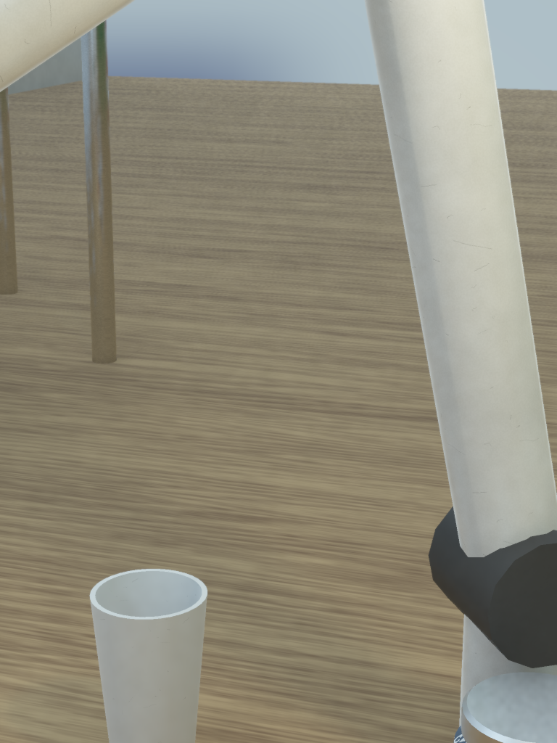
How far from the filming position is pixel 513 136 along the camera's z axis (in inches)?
143.08

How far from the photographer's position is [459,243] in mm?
644

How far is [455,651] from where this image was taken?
0.974 meters

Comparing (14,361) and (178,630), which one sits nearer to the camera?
(178,630)

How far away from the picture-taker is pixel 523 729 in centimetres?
60.8

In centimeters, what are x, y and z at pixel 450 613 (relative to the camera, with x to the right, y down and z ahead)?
(12.4, 17.3, 102.9)

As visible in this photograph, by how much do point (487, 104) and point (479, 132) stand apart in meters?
0.013

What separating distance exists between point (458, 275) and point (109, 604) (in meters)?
0.300

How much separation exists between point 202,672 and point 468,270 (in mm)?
407

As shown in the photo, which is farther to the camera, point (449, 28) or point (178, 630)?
point (178, 630)

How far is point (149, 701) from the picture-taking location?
785mm

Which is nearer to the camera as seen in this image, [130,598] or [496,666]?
[496,666]

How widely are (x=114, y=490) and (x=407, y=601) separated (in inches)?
12.78

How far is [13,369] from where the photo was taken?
161.9 centimetres

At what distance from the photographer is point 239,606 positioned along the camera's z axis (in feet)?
3.406

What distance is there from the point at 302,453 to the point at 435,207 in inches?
28.76

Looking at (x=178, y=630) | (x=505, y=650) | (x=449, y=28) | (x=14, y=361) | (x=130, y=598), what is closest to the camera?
(x=449, y=28)

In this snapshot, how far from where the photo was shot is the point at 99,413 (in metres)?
1.466

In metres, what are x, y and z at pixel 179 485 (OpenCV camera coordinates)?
(-0.088, 0.101, 1.271)

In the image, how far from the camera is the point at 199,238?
235.3 cm

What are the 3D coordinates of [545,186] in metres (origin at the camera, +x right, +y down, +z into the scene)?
(0.535, -0.372, 2.881)

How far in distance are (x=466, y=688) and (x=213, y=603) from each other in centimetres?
33.8

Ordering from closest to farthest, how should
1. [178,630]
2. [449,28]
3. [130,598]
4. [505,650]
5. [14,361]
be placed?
[449,28]
[505,650]
[178,630]
[130,598]
[14,361]
